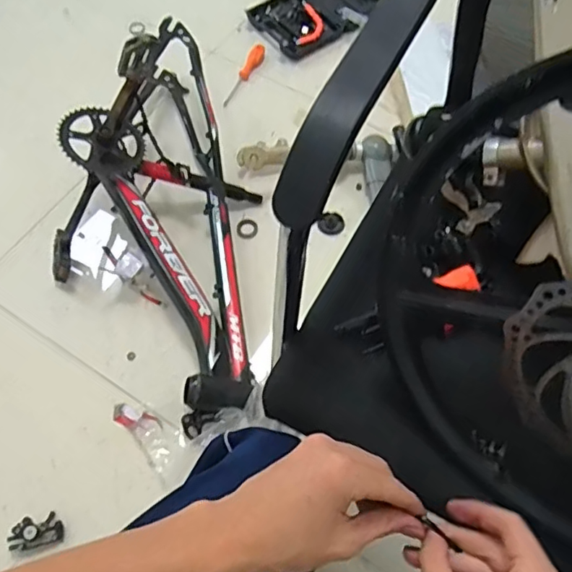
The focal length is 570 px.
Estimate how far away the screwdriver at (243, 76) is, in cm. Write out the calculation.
Edges: (257, 43), (224, 107)
Real size parallel to the image plane: about 17.8 cm
Apparent size = sqrt((257 - 224)^2 + (107 - 43)^2) = 72 px
Distance = focal length * real size / apparent size = 570 * 17.8 / 72 = 140.9 cm
